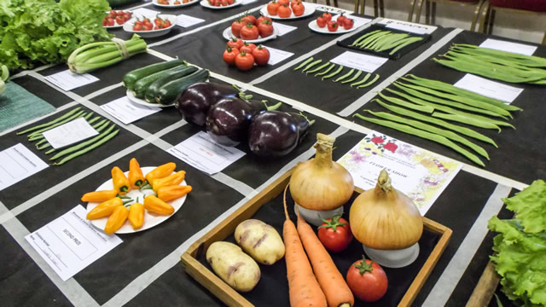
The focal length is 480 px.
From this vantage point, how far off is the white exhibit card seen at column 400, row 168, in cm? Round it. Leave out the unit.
96
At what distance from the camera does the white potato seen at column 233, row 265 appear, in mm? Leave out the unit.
721
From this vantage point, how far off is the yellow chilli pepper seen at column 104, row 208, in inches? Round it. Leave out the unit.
34
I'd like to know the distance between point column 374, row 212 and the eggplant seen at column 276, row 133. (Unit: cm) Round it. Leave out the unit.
31
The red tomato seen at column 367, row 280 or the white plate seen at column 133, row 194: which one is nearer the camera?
red tomato
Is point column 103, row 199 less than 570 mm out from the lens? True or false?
False
